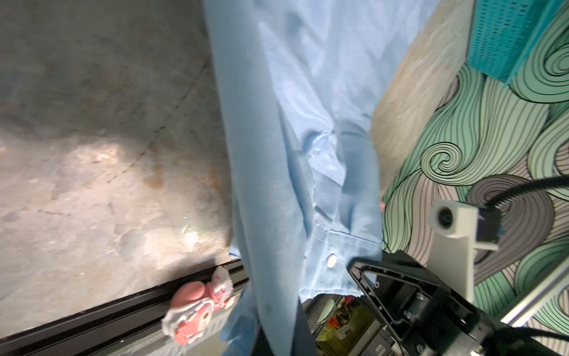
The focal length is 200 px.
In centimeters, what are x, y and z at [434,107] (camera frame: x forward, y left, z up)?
(55.1, -42.8, 19.3)

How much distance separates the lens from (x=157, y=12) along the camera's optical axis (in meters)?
0.09

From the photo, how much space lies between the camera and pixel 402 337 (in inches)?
7.38

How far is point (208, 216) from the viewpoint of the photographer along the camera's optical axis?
172 mm

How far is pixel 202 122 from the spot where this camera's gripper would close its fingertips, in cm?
10.6

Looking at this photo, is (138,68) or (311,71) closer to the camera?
(138,68)

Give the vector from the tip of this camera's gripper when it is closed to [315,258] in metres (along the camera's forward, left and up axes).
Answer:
(0.089, -0.033, -0.014)

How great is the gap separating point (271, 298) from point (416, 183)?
0.75m

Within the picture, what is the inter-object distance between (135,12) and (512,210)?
0.83m

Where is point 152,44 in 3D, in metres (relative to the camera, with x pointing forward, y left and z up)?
(0.095, 0.061, 0.061)

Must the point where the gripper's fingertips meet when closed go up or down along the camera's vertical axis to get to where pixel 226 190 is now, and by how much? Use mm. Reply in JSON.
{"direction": "up", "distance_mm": 44}

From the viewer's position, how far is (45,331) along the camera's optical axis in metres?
0.12

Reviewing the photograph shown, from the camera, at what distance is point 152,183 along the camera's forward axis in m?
0.13

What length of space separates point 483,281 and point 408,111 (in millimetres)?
526

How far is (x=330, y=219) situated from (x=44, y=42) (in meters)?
0.20

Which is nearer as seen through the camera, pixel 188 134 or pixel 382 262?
pixel 188 134

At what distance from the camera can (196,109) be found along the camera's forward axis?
12.2 centimetres

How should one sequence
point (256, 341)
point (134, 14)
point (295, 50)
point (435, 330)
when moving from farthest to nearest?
point (435, 330), point (295, 50), point (134, 14), point (256, 341)

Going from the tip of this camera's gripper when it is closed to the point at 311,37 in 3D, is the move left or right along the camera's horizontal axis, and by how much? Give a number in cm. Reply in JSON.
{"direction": "right", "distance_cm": 2.1}

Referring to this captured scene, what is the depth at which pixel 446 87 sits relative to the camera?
0.54 meters

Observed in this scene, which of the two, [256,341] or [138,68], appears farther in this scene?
[138,68]

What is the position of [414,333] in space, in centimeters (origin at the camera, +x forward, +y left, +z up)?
(18.7, -12.6, -13.2)

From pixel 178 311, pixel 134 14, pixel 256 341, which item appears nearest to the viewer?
pixel 256 341

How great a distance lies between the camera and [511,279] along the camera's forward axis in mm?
528

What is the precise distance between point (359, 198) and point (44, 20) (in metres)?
0.22

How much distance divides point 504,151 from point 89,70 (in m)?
0.83

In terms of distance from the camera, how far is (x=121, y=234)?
12.9 cm
